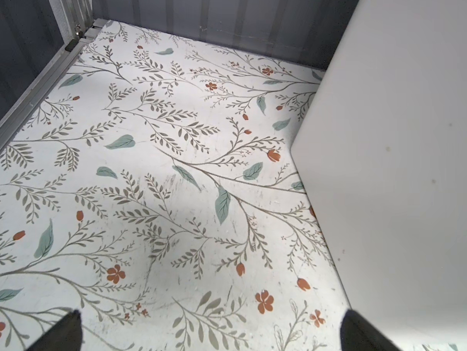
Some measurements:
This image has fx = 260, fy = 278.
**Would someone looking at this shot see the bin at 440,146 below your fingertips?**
no

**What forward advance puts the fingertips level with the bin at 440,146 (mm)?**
65

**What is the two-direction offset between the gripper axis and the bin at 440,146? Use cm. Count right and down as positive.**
[+12.2, -4.0]

